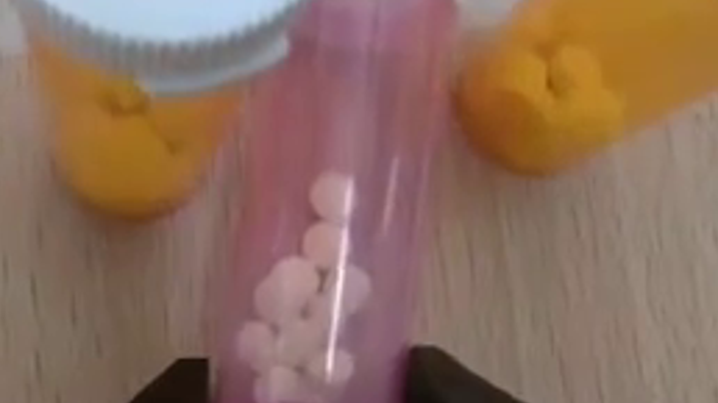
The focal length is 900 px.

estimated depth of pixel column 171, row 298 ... 10.9 cm
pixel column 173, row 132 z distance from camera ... 8.0 cm
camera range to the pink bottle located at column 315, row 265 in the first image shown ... 10.3 cm
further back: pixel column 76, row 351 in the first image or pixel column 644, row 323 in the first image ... pixel column 644, row 323 in the first image
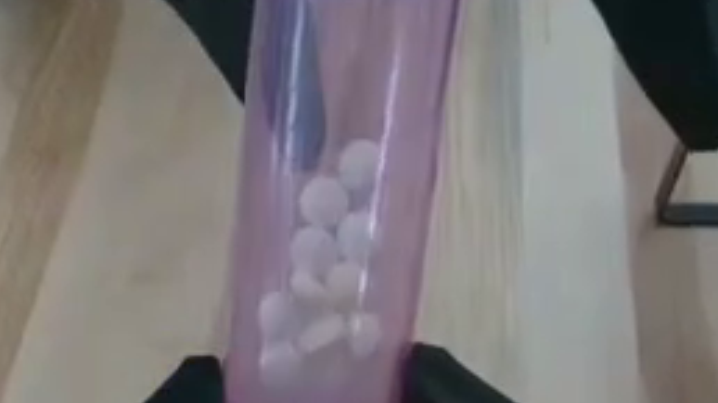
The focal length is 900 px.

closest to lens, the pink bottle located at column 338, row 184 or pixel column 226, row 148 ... the pink bottle located at column 338, row 184
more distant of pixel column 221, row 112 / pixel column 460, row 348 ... pixel column 221, row 112
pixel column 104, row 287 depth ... 40.9 cm
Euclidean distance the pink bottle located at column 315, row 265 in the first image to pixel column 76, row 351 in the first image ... 3.1 cm
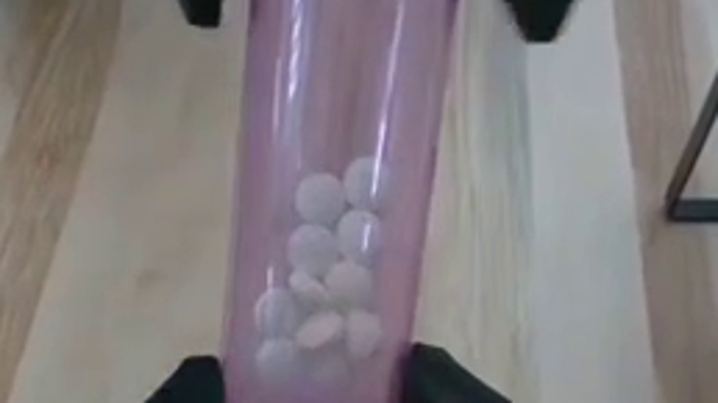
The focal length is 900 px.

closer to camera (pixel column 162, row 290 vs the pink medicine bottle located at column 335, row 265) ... the pink medicine bottle located at column 335, row 265
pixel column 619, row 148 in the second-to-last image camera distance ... 45.3 cm
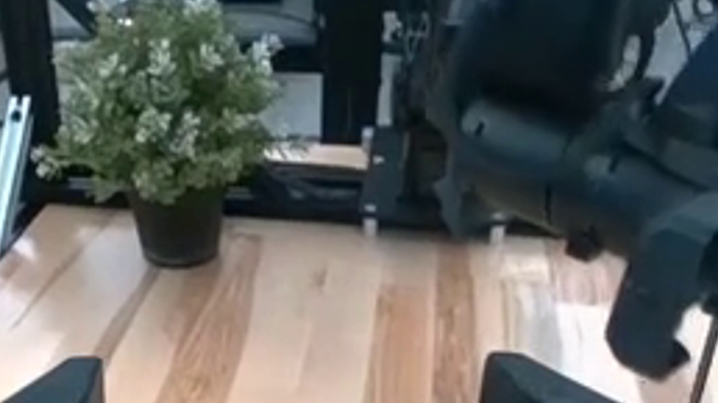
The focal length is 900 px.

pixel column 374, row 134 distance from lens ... 94.0 cm
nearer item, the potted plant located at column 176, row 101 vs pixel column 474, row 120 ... pixel column 474, row 120
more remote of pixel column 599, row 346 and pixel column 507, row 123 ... pixel column 599, row 346
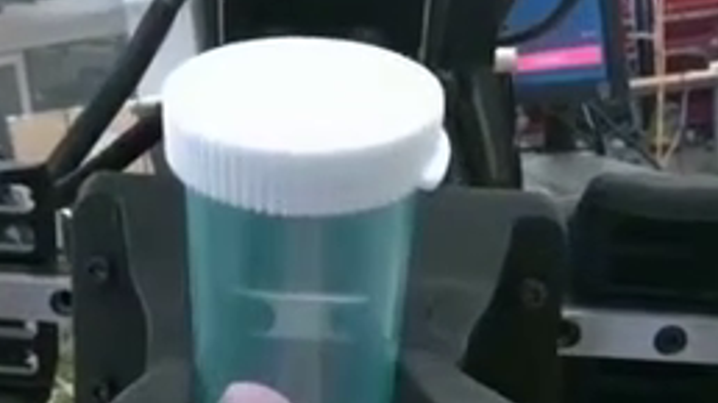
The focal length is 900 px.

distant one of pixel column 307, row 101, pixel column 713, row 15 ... pixel column 713, row 15
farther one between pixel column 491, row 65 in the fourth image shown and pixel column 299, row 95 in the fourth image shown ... pixel column 299, row 95 in the fourth image shown
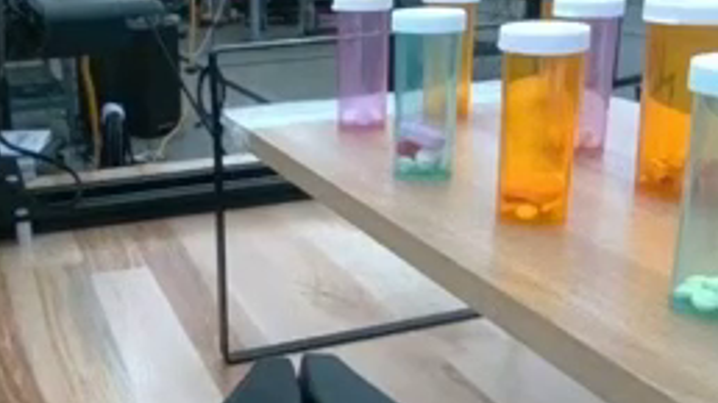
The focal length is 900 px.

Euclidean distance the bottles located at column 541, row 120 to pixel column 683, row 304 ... 7.7 cm
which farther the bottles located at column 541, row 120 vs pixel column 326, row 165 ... pixel column 326, row 165
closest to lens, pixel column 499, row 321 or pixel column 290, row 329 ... pixel column 499, row 321
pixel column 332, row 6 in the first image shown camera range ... 10.5 cm
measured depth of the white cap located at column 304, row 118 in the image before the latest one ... 8.2 cm
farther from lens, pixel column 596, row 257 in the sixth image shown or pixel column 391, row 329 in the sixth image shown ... pixel column 391, row 329 in the sixth image shown
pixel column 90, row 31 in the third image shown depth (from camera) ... 51.2 cm
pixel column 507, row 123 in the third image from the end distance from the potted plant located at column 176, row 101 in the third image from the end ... 30.9 cm
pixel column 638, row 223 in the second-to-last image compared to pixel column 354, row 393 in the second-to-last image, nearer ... pixel column 354, row 393 in the second-to-last image
